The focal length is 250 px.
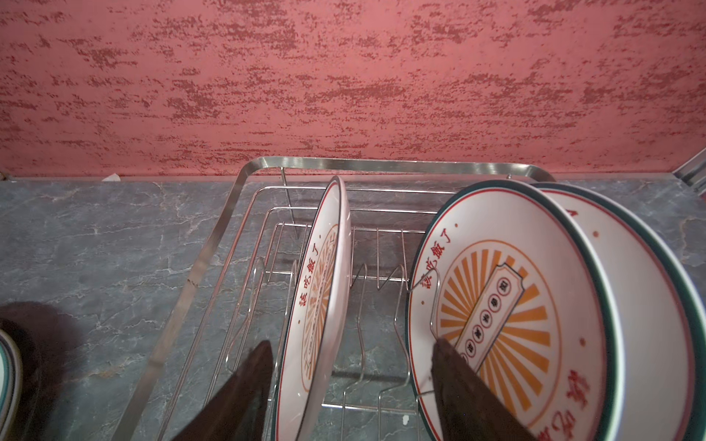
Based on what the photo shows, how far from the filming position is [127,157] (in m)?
0.410

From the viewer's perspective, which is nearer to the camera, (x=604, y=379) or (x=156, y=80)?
(x=604, y=379)

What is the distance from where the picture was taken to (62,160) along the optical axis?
418mm

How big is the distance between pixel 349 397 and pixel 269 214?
0.776 ft

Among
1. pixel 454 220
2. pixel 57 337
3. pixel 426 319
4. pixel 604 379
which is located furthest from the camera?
pixel 57 337

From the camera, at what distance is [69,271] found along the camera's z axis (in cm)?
31.6

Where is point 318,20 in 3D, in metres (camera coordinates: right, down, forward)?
(-0.032, -0.190, 0.258)

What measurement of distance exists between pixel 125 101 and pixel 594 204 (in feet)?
1.624

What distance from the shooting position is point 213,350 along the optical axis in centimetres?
25.9

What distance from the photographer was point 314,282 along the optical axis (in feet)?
0.622

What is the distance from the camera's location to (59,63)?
29.7 centimetres

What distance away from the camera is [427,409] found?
19.4 centimetres

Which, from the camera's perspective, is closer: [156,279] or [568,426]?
[568,426]

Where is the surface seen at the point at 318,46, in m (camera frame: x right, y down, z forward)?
(-0.034, -0.176, 0.276)

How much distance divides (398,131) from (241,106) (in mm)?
221

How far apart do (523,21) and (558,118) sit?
15.0 cm

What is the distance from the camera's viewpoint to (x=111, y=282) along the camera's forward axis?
0.306 m
